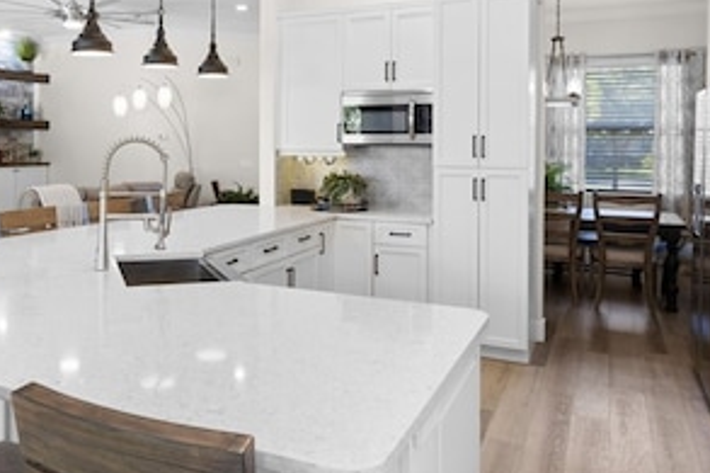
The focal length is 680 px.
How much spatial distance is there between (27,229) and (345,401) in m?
4.33

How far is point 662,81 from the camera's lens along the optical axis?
299 inches

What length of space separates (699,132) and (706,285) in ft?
3.11

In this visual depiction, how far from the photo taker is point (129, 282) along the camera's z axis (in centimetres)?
311

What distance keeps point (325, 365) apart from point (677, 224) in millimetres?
5479

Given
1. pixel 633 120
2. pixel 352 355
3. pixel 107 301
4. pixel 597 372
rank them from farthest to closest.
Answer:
pixel 633 120 → pixel 597 372 → pixel 107 301 → pixel 352 355

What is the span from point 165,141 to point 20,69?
8.90 feet

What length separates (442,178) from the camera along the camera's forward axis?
15.5ft

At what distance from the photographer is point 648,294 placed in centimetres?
598

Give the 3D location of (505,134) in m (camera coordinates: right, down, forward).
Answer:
(0.96, -0.69, 4.53)

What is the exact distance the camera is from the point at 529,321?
4.69 metres

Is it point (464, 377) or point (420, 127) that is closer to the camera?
point (464, 377)

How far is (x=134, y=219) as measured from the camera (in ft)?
14.3

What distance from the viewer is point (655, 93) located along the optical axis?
25.2 feet

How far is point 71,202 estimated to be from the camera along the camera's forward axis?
715cm

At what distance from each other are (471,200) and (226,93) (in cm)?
550

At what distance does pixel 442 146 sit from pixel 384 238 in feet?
2.50

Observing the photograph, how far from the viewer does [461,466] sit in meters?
1.91

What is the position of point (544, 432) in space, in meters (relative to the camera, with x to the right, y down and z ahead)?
(0.88, 0.92, 3.55)

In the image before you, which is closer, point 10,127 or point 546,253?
point 546,253

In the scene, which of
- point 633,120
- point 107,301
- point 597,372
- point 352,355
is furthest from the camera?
point 633,120

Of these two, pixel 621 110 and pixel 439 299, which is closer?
pixel 439 299

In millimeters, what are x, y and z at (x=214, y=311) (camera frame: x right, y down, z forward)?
(-445, 224, 2103)
